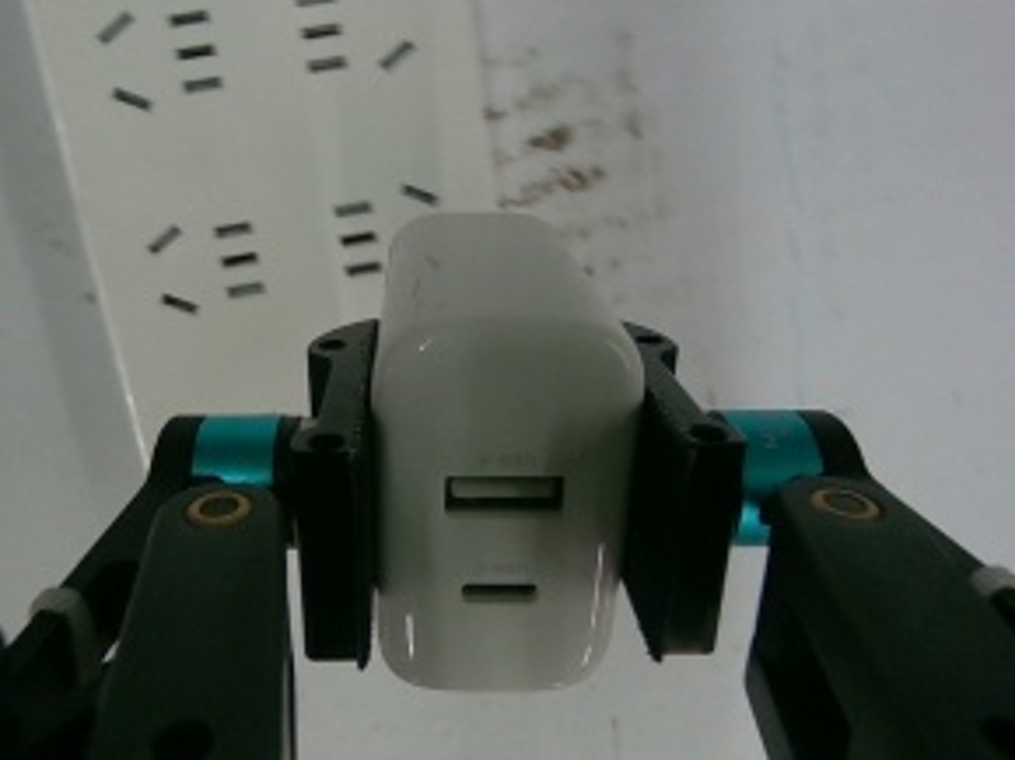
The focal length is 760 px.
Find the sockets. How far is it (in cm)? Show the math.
Location: (215, 264)
Opposite edges: (72, 187), (480, 86)
Apparent size = √((480 − 72)² + (187 − 86)²) = 420 px
Real size ≈ 8.6 cm
Depth = focal length × real size ÷ apparent size = 760 × 8.6 ÷ 420 = 15.6 cm
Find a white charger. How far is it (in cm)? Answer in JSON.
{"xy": [502, 460], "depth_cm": 8.6}
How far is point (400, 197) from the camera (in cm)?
16.1
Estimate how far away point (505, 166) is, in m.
0.189
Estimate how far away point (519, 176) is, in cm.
19.0
